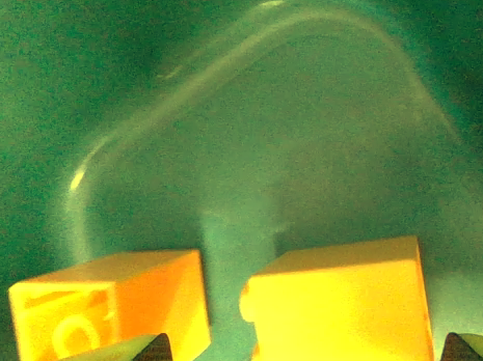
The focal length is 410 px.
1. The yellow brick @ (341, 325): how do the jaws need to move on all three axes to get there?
Right by 0.7 centimetres, up by 1.0 centimetres, back by 0.1 centimetres.
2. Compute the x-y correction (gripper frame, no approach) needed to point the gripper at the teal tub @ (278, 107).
Left by 0.8 centimetres, up by 4.4 centimetres.
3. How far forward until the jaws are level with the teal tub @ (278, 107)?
5.4 centimetres.
